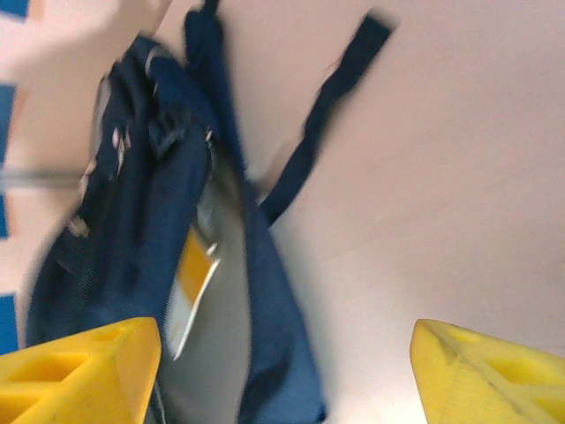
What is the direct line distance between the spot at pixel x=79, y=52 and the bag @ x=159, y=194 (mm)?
348 mm
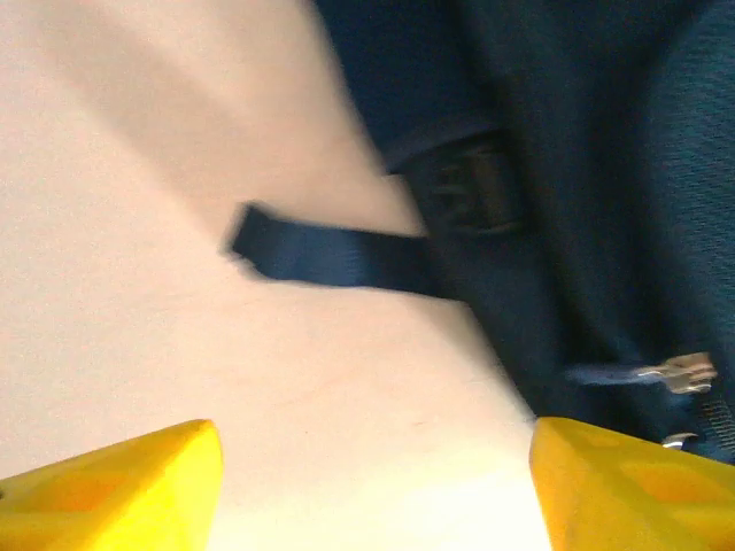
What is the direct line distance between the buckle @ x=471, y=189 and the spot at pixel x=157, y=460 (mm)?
123 mm
